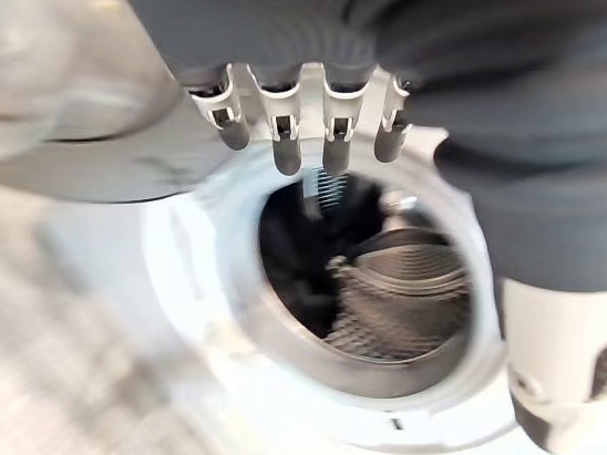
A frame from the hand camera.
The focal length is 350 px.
Give me the difference in range between the surface at [187, 123] and the surface at [236, 27], the first being farther. Round it.
About 0.23 metres
what depth is the surface at [520, 260] at
Round it.
About 0.06 metres
At what distance from the camera does the surface at [368, 57] appear? Round it.
About 0.07 metres
